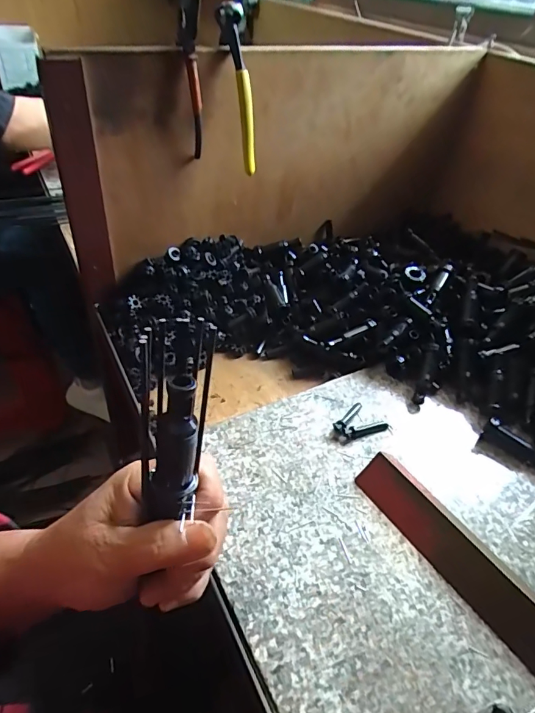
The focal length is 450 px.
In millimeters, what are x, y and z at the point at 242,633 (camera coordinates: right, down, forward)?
(-17, 191, 320)

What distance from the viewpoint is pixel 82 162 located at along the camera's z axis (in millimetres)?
468

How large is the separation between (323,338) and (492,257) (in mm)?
343

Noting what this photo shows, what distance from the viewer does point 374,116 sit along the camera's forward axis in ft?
2.053

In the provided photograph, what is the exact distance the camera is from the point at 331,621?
1.088ft

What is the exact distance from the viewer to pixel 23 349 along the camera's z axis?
4.071 ft

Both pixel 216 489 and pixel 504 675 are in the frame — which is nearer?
pixel 216 489

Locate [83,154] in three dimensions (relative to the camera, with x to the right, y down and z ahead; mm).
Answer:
(-188, -207, 453)

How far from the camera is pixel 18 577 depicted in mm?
244

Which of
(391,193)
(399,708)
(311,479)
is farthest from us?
(391,193)

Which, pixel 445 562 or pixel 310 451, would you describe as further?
pixel 310 451

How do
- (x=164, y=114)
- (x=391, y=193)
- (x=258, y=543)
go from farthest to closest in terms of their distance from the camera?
(x=391, y=193), (x=164, y=114), (x=258, y=543)

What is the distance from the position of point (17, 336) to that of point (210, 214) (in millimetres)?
876

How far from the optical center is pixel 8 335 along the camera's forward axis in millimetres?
1209

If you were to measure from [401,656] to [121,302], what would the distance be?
1.473ft

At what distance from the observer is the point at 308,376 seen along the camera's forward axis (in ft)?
1.778

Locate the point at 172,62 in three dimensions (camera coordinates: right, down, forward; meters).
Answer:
(-0.098, -0.302, 0.453)

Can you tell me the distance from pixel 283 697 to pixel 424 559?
14.9cm

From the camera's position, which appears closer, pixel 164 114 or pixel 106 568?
pixel 106 568

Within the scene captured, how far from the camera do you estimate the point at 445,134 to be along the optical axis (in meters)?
0.705

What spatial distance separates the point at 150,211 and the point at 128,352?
17.2 centimetres

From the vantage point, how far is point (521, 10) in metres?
0.703

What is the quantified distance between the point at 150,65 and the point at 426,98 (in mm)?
417
